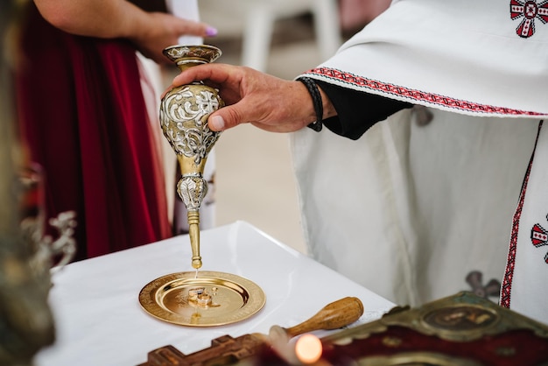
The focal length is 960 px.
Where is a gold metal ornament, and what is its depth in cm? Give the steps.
Position in the image: (190, 132)
Edge pixels: (190, 46), (193, 267)
Size in pixels = √((193 − 190)² + (267 − 46)²) = 221 px
Actual size ≈ 25.6 cm
Depth = focal length × actual size / size in pixels = 960 × 25.6 / 221 = 111.2 cm
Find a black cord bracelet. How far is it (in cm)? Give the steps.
Position in the image: (315, 102)
Edge pixels: (307, 77), (320, 130)
Size in pixels = √((320 − 307)² + (130 − 77)²) = 55 px
Actual size ≈ 7.5 cm
Depth = focal length × actual size / size in pixels = 960 × 7.5 / 55 = 130.9 cm
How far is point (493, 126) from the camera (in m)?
1.55
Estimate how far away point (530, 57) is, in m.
1.27
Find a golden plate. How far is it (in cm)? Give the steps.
Position in the image: (201, 299)
Edge pixels: (139, 298), (265, 299)
Size in pixels = √((265 − 139)² + (299 − 298)²) = 126 px
Actual size ≈ 14.9 cm
Depth = focal length × actual size / size in pixels = 960 × 14.9 / 126 = 113.5 cm
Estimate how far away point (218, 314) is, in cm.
109.3
